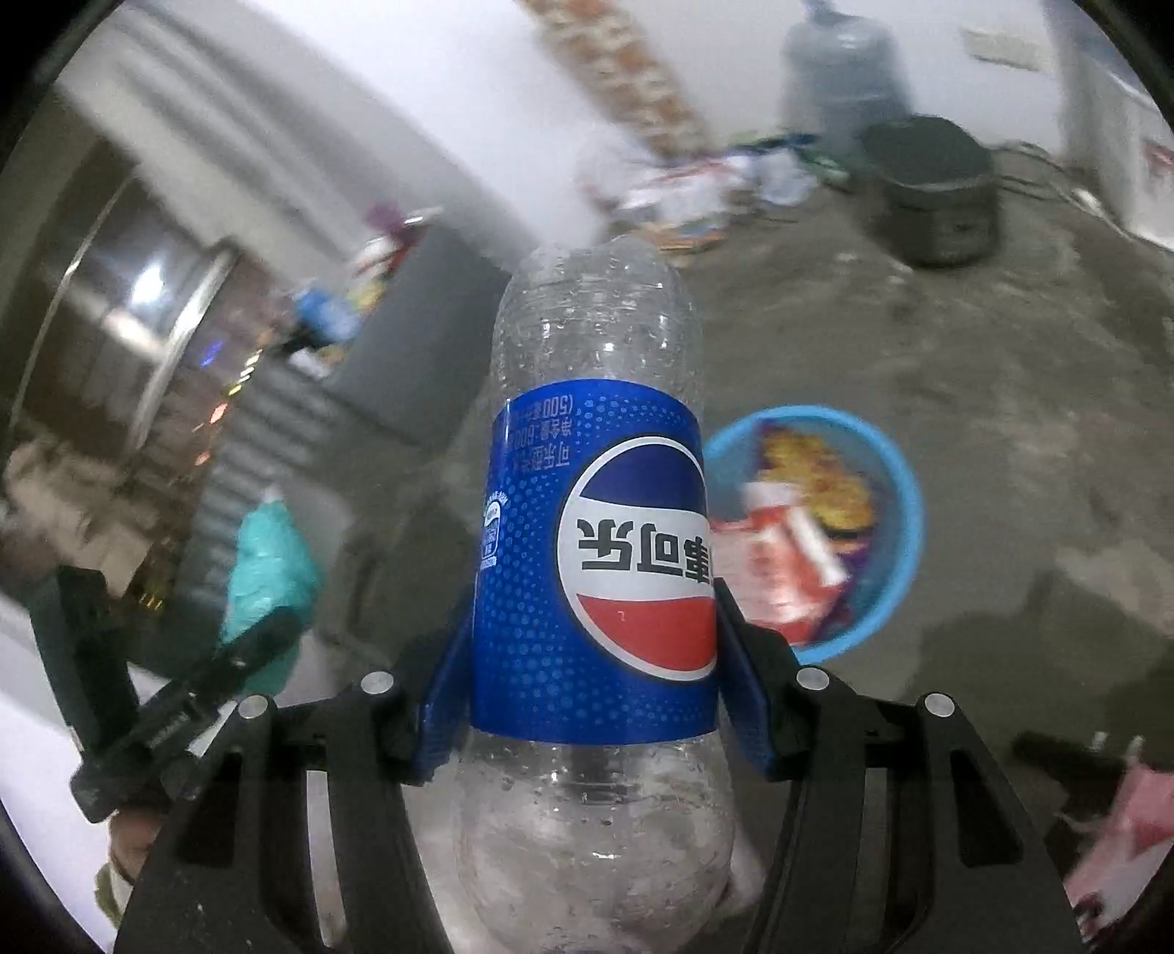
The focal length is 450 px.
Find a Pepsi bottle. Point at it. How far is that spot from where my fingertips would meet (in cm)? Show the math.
Where the fingertips would meet: pixel (598, 605), depth ≈ 12.9 cm
Pepsi bottle: pixel (596, 800), depth ≈ 7.2 cm
Ahead = object depth - fingertip depth = 7.2 - 12.9 = -5.7 cm
Right of the fingertips ≈ -0.1 cm
Down from the fingertips ≈ 2.6 cm
Distance = sqrt(ahead^2 + right^2 + down^2) = sqrt((-5.7)^2 + (-0.1)^2 + 2.6^2) = 6.3 cm
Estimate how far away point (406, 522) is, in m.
1.187
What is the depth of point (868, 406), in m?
0.574
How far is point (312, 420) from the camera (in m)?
2.108
